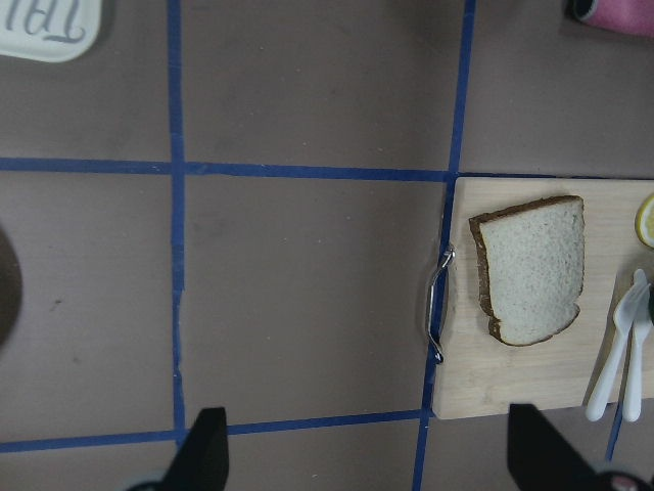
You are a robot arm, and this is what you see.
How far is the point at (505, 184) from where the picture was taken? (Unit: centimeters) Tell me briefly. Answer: Approximately 42.3 cm.
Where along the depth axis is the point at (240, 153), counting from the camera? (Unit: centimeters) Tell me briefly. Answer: 38.4 cm, roughly.
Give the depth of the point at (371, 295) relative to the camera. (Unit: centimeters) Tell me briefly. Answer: The camera is 43.7 cm from the point at (371, 295).
